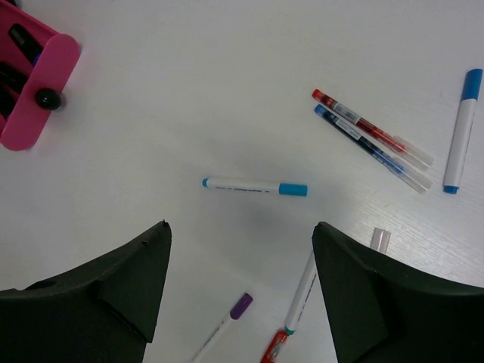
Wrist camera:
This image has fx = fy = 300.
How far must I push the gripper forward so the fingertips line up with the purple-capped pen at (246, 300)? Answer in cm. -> 4.0
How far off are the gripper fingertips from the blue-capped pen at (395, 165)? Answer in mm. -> 221
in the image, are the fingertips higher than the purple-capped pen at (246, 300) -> Yes
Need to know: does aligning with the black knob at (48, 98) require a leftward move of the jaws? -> Yes
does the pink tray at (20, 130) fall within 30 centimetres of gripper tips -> No
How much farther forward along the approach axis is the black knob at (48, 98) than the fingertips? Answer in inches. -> 10.7
